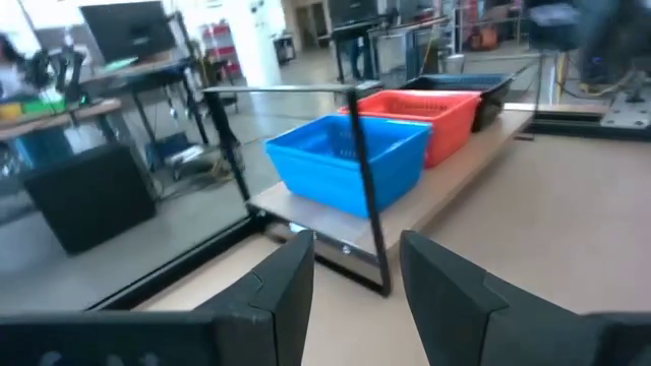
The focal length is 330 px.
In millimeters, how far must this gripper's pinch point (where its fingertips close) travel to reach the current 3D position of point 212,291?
301

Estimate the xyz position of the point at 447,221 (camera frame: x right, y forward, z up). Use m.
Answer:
(0.147, 0.407, -0.043)

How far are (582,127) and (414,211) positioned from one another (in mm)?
393

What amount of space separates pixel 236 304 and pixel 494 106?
51.8 centimetres

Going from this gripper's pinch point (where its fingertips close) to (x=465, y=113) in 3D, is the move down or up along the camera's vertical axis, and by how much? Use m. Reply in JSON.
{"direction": "up", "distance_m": 0.113}

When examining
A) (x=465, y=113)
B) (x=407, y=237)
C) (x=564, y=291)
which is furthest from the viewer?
(x=465, y=113)

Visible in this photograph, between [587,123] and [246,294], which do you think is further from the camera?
[587,123]

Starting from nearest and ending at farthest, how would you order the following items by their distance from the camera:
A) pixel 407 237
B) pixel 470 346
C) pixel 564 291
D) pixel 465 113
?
pixel 470 346, pixel 407 237, pixel 564 291, pixel 465 113

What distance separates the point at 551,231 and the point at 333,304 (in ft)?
0.84

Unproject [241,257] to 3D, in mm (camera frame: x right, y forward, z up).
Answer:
(-107, 407, -88)

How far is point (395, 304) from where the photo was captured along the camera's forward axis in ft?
1.03

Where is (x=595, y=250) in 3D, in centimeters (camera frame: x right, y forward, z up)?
(26.9, 32.8, -6.5)

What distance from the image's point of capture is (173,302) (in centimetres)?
35.1

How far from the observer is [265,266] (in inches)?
3.05

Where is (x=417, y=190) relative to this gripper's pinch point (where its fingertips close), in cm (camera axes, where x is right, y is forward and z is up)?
(8.9, 25.7, 1.5)

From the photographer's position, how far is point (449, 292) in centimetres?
7.1

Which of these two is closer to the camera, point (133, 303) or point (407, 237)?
point (407, 237)

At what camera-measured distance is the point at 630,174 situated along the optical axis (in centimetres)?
43.0

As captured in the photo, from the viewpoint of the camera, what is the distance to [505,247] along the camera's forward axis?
35.6 cm

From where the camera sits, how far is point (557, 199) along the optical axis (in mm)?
411

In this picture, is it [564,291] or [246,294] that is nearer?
[246,294]

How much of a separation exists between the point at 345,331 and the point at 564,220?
0.939 feet

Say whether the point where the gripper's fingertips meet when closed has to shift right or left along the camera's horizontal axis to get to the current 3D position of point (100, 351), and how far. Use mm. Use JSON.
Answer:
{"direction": "left", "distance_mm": 35}

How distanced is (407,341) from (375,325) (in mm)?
31

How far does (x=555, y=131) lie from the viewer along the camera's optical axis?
1.837ft

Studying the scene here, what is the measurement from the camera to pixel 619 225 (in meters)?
0.35
